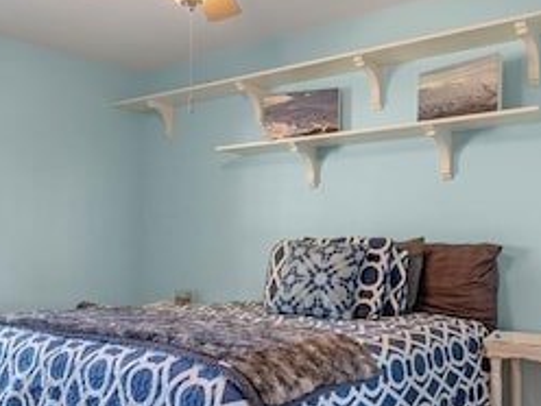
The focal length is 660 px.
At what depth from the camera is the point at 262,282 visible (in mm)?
4153

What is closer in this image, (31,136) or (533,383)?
(533,383)

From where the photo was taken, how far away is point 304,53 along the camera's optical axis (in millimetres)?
4083

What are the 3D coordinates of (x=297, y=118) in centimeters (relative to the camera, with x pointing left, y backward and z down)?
(-14, -393, -48)

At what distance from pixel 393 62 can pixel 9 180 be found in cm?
238

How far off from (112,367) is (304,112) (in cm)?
227

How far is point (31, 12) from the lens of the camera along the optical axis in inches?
141

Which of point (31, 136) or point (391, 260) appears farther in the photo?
point (31, 136)

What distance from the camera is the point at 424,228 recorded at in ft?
11.7

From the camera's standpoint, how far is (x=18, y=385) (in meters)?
2.28

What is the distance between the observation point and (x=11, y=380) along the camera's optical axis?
2315 millimetres

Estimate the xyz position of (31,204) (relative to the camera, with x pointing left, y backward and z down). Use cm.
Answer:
(156, -412, 1)

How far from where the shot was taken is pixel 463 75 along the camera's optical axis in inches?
132

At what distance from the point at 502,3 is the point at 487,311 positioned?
149 centimetres

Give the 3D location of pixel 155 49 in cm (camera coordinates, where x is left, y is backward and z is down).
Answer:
(77, -436, -101)

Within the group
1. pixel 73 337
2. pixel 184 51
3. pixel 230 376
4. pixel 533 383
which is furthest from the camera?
pixel 184 51

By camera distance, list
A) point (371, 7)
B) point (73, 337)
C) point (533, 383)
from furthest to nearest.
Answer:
point (371, 7), point (533, 383), point (73, 337)

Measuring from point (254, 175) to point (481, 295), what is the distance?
1.64m

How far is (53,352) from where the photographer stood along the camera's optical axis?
7.35 feet

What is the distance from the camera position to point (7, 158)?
157 inches

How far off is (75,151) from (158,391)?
9.50 ft

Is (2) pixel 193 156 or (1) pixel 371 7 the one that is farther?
(2) pixel 193 156

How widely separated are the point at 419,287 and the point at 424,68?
116cm
